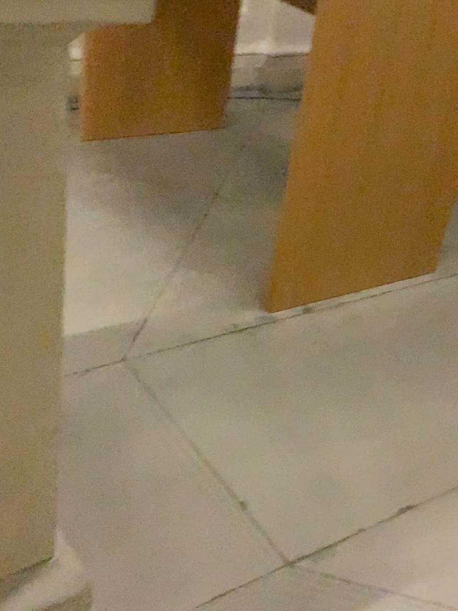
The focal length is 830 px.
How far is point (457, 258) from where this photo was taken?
131 inches

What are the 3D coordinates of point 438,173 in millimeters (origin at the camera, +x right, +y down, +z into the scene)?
(748, -472, 2915)

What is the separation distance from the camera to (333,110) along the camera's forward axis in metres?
2.47

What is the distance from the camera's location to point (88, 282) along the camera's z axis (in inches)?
111

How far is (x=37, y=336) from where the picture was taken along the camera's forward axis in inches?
49.8

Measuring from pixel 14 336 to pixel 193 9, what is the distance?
114 inches

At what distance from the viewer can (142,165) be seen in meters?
3.73

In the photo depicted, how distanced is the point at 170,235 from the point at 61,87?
6.87ft

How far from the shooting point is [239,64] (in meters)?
4.75

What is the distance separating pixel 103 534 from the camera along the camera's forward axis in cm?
190

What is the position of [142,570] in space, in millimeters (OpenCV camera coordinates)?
(-188, 578, 1837)

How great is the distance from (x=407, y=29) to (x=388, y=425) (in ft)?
3.92

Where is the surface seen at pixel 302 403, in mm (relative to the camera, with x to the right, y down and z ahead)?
(214, 283, 2412)

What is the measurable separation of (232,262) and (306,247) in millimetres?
403

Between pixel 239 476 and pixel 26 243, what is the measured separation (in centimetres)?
113

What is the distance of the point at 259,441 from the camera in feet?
7.35

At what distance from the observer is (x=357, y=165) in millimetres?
2662

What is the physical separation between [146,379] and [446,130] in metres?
1.35
